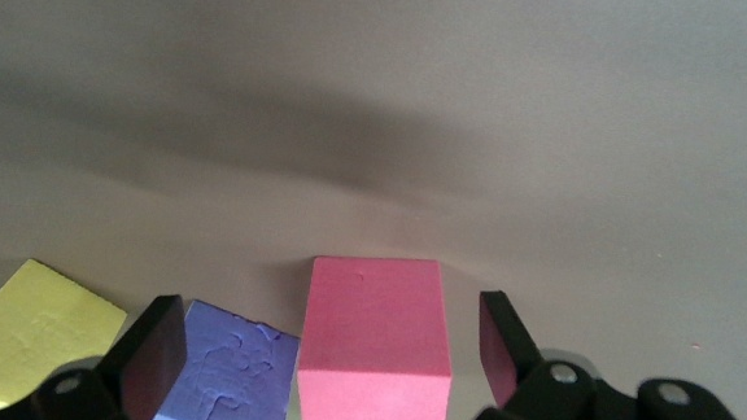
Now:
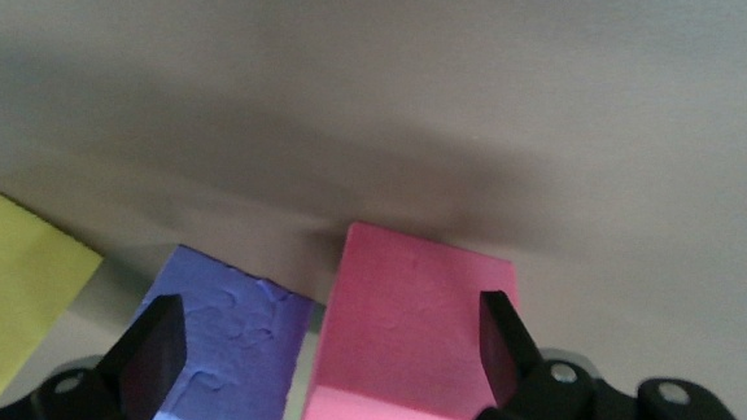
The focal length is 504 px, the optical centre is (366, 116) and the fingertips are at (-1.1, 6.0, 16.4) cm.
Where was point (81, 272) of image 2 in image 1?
[112, 326]
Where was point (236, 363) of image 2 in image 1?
[247, 388]
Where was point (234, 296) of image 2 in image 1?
[240, 338]
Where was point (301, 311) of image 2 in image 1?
[291, 347]
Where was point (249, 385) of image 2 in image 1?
[258, 404]
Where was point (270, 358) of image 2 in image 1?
[272, 383]
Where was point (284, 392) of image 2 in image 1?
[284, 407]
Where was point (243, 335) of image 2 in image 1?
[250, 367]
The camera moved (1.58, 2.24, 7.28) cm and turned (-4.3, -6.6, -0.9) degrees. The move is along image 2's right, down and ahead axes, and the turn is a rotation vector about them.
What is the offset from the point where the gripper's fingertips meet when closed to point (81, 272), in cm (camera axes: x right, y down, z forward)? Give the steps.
Same point in image 1: (112, 326)
Lens distortion: small
With the camera's turn undone = (112, 326) rotated by (4.3, 6.6, 0.9) degrees = (184, 271)
Shift in x = 184 - 81 = 103 px
Pixels from centre = 184 - 366 = -182 px
Depth = (focal length * move right - pixels from centre * move ahead) / shift = (504 * 1.58 - (-182) * 7.28) / 103 = (796.32 - (-1324.96)) / 103 = 2121.28 / 103 = 20.6 cm
Right of the camera ~ -11.8 cm
Down from the camera ~ 6.5 cm
Offset = (right, down, depth) - fingertips = (-11.8, 6.5, 20.6) - (-1.1, 6.0, 16.4) = (-10.7, 0.5, 4.2) cm
Between the fingers? no
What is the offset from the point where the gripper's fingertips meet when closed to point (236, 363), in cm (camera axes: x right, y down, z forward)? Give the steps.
Same point in image 1: (247, 388)
Lens distortion: small
With the camera's turn undone = (247, 388) rotated by (4.3, 6.6, 0.9) degrees = (306, 335)
Shift in x = 306 - 236 = 70 px
Pixels from centre = 306 - 366 = -60 px
Depth = (focal length * move right - pixels from centre * move ahead) / shift = (504 * 1.58 - (-60) * 7.28) / 70 = (796.32 - (-436.8)) / 70 = 1233.12 / 70 = 17.6 cm
Right of the camera = (x - centre x) * depth / focal length = (236 - 366) * 17.6 / 504 = -4.5 cm
Down from the camera = (y - centre y) * depth / focal length = (363 - 116) * 17.6 / 504 = 8.6 cm
Offset = (right, down, depth) - fingertips = (-4.5, 8.6, 17.6) - (-1.1, 6.0, 16.4) = (-3.4, 2.6, 1.2) cm
Between the fingers? no
